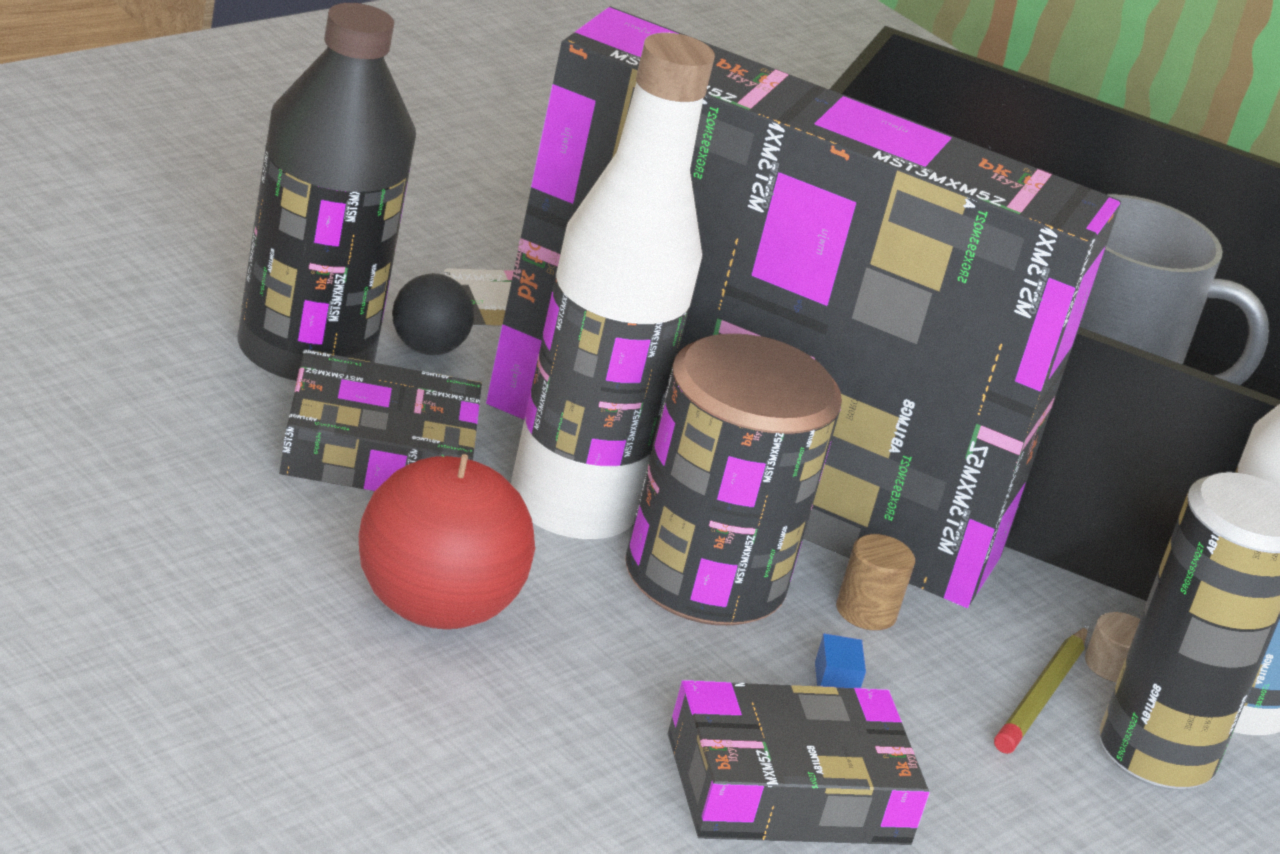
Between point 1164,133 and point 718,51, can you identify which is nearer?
point 718,51

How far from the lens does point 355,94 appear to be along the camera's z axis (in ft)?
4.10

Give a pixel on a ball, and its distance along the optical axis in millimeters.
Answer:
(433, 314), 1331 millimeters

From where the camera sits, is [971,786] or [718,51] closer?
[971,786]

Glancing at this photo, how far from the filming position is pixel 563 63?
1.23 meters

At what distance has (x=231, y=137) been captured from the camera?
1502 mm

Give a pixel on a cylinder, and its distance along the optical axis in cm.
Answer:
(1111,644), 123.6 cm

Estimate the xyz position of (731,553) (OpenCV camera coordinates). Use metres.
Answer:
(0.039, 0.054, 1.193)

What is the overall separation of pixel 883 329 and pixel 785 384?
2.54 inches

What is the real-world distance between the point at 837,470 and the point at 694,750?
203 millimetres

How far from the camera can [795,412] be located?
1168mm

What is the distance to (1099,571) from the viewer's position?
1.31 meters

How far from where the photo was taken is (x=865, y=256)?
1.21 m

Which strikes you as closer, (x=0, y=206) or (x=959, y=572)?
(x=959, y=572)

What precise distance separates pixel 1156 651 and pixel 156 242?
0.55 metres

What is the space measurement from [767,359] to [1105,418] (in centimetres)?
17.4

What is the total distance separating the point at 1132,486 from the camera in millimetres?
1281

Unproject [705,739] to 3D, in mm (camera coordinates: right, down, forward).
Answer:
(26, 124, 1101)

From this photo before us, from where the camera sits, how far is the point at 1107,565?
1.30 meters
